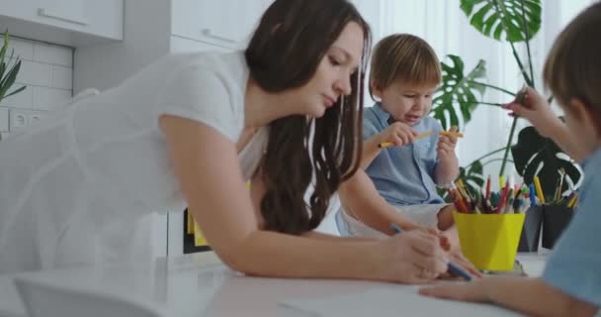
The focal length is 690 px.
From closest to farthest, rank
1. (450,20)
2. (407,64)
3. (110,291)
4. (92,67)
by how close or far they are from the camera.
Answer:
1. (110,291)
2. (407,64)
3. (92,67)
4. (450,20)

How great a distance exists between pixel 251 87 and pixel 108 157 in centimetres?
26

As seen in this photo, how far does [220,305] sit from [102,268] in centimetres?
32

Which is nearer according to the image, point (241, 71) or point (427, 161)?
point (241, 71)

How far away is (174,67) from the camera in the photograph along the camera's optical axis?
3.31ft

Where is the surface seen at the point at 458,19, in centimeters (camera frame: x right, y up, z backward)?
(84, 74, -367)

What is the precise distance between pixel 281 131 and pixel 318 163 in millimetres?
94

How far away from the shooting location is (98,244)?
3.48 feet

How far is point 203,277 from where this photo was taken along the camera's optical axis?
85 cm

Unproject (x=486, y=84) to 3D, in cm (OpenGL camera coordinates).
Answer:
(86, 34, -319)

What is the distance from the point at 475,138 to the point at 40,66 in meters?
2.12

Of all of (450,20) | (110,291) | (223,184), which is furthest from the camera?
(450,20)

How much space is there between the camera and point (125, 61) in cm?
288

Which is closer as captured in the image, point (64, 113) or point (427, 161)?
point (64, 113)

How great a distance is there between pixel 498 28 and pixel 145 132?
7.83 ft

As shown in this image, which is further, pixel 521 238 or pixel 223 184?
pixel 521 238

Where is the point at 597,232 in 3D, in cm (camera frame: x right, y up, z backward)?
(26, -6, -60)

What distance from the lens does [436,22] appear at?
3.73 metres

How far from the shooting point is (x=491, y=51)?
11.5 ft

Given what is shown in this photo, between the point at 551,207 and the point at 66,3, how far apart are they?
2.00m

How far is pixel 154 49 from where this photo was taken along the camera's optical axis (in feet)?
9.15

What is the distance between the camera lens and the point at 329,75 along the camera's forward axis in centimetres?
113

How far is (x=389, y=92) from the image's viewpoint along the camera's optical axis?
159 cm
